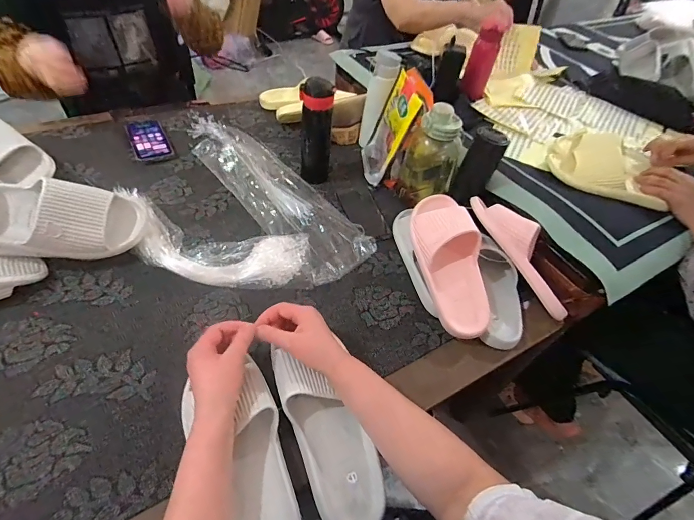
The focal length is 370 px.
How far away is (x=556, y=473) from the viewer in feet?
3.582

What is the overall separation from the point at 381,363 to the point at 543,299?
30.7 cm

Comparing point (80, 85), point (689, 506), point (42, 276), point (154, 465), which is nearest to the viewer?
point (154, 465)

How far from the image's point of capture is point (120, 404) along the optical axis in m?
0.488

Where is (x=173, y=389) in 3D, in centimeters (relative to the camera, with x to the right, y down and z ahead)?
(-24.2, 18.0, 51.2)

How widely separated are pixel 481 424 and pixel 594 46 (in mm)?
1396

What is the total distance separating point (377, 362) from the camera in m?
0.570

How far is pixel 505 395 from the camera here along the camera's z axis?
3.949 ft

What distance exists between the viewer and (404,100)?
2.538 ft

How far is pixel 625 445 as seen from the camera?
1.169m

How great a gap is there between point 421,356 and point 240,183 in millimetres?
523

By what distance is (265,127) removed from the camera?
0.962m

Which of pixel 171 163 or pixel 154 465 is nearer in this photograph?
pixel 154 465

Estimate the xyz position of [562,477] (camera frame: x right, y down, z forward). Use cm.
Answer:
(64.1, 64.7, 109.0)

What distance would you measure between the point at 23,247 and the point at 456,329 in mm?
694

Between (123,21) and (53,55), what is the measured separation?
1.168ft

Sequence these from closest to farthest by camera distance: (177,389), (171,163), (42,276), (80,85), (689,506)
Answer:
(177,389) → (42,276) → (80,85) → (171,163) → (689,506)

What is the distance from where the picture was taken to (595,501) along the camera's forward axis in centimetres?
105.2

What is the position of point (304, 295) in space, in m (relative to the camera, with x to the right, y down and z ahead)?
(-0.074, 0.061, 0.630)

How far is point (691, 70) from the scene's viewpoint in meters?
1.037

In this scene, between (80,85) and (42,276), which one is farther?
(80,85)

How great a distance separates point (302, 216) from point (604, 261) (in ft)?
1.798

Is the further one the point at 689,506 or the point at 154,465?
the point at 689,506
